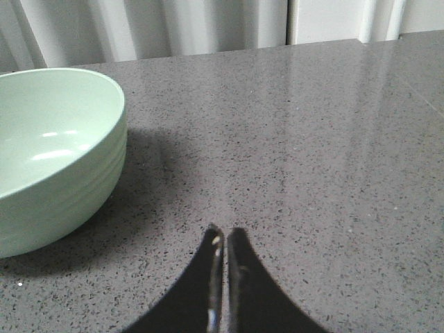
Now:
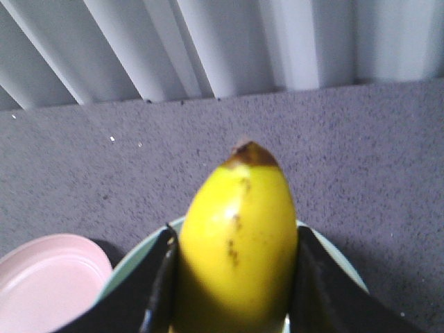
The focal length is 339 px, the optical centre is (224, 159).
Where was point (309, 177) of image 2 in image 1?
hidden
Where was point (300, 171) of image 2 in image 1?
hidden
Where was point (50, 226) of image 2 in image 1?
out of view
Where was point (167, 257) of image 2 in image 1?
on the gripper
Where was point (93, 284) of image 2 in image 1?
out of view
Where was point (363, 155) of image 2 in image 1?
[164, 92]
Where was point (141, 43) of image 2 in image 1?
out of view
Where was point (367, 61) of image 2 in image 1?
[172, 44]
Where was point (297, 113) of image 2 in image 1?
[120, 76]
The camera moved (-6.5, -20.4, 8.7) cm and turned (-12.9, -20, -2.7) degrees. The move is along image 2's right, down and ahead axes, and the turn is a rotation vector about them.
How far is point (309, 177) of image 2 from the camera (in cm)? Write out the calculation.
In image 1: hidden, so can't triangulate
Estimated depth ≈ 38.0 cm
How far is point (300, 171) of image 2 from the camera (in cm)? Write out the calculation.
In image 1: hidden, so can't triangulate
Estimated depth ≈ 38.9 cm
